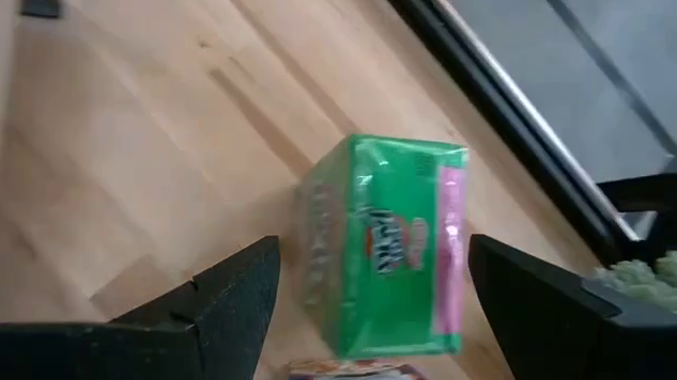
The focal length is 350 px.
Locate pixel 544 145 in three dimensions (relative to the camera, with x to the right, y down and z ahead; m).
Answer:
(0.157, -0.034, 0.261)

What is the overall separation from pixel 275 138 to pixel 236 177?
36 millimetres

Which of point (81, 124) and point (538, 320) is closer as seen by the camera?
point (538, 320)

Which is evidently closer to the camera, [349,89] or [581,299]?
[581,299]

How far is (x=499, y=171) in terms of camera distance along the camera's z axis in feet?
0.867

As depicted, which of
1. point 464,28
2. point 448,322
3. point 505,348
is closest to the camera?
point 505,348

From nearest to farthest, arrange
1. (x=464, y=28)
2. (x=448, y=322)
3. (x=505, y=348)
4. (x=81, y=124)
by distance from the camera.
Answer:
(x=505, y=348), (x=448, y=322), (x=81, y=124), (x=464, y=28)

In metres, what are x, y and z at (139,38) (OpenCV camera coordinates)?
(-0.126, -0.096, 0.221)

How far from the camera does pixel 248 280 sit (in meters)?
0.080

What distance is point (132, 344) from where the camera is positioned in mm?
44

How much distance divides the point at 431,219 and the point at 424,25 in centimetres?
19.5

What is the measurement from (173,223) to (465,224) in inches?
7.74

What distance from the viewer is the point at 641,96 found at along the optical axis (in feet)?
4.493

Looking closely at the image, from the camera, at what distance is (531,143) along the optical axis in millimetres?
259

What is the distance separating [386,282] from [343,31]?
0.203m

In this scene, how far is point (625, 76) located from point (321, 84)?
5.464ft

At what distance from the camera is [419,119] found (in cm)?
25.5

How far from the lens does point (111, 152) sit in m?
0.209

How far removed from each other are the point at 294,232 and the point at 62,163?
140 mm

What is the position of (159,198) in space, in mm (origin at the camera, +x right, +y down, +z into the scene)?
(-108, 5, 212)

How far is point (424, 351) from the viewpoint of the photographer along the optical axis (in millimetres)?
111

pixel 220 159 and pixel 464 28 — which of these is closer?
pixel 220 159

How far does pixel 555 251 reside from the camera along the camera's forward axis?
0.266 meters
